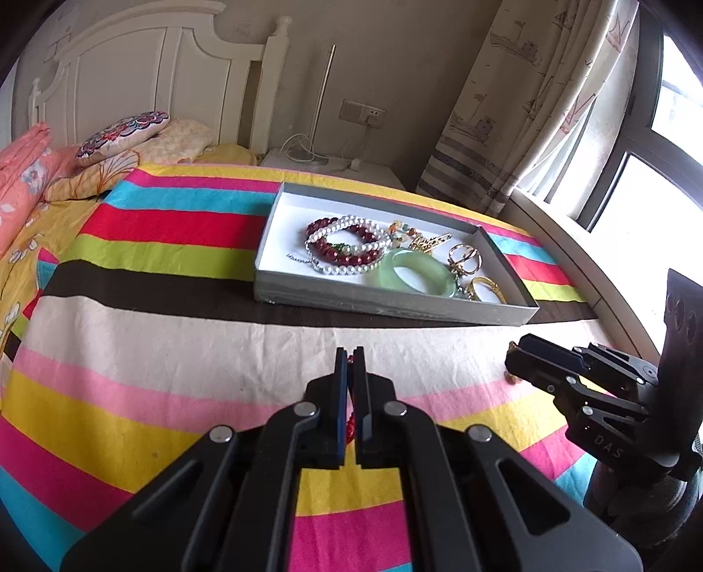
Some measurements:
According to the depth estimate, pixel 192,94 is 710 mm from the camera.
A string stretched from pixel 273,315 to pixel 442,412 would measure 145 mm.
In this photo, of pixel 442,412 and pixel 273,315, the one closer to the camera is pixel 442,412.
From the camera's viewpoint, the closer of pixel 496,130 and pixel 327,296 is pixel 327,296.
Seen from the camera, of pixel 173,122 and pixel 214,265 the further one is pixel 173,122.
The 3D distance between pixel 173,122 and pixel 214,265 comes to 933 mm.
